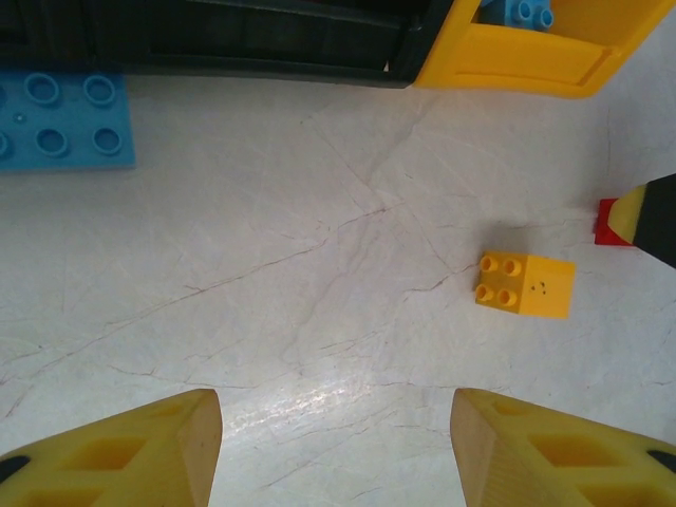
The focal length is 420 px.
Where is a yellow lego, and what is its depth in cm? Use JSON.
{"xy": [522, 284], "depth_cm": 21.3}
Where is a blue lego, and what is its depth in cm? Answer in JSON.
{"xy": [61, 120], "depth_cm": 13.5}
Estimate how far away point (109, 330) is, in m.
0.163
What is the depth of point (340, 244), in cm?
20.2
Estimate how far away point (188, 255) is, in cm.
17.4
